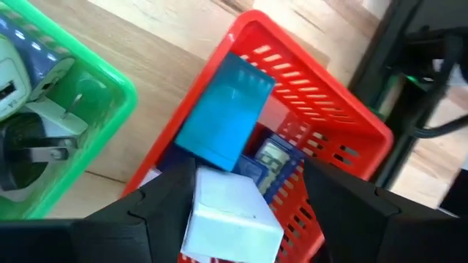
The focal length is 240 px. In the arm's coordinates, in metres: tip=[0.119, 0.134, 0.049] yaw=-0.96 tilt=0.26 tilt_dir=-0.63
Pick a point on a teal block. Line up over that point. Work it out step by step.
Teal block: pixel (227, 109)
Spot straight below the gripper: (241, 151)
Error right in the picture ≈ -0.007 m
Error up in the picture ≈ 0.023 m
Picture right, in the arm's axes = (cos(yaw), sin(yaw)) = (cos(-0.96), sin(-0.96)) = (0.574, -0.819)
Picture up, in the arm's axes = (-sin(yaw), cos(yaw)) = (0.819, 0.574)
Move = error right × picture right + error up × picture up = -0.007 × (0.574, -0.819) + 0.023 × (0.819, 0.574) = (0.015, 0.019) m
Goal = tip + move = (0.119, 0.134) + (0.015, 0.019) = (0.134, 0.153) m
Distance to move = √(0.015² + 0.019²) = 0.024 m
Lined up to begin with (within 0.02 m)? 0.024 ≥ 0.02, so no
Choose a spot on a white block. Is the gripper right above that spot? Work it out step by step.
White block: pixel (230, 215)
Spot straight below the gripper: (241, 151)
Error right in the picture ≈ -0.019 m
Error up in the picture ≈ -0.003 m
Picture right, in the arm's axes = (cos(yaw), sin(yaw)) = (cos(-0.96), sin(-0.96)) = (0.574, -0.819)
Picture up, in the arm's axes = (-sin(yaw), cos(yaw)) = (0.819, 0.574)
Move = error right × picture right + error up × picture up = -0.019 × (0.574, -0.819) + (-0.003) × (0.819, 0.574) = (-0.013, 0.014) m
Goal = tip + move = (0.119, 0.134) + (-0.013, 0.014) = (0.106, 0.148) m
Distance to move = √((-0.013)² + 0.014²) = 0.019 m
Lined up (within 0.02 m)? 0.019 < 0.02, so yes
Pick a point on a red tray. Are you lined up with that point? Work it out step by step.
Red tray: pixel (322, 96)
Spot straight below the gripper: (241, 151)
Error right in the picture ≈ 0.046 m
Error up in the picture ≈ 0.030 m
Picture right, in the arm's axes = (cos(yaw), sin(yaw)) = (cos(-0.96), sin(-0.96)) = (0.574, -0.819)
Picture up, in the arm's axes = (-sin(yaw), cos(yaw)) = (0.819, 0.574)
Move = error right × picture right + error up × picture up = 0.046 × (0.574, -0.819) + 0.030 × (0.819, 0.574) = (0.051, -0.020) m
Goal = tip + move = (0.119, 0.134) + (0.051, -0.020) = (0.170, 0.114) m
Distance to move = √(0.051² + (-0.020)²) = 0.055 m
Lined up (within 0.02 m)? 0.055 ≥ 0.02, so no
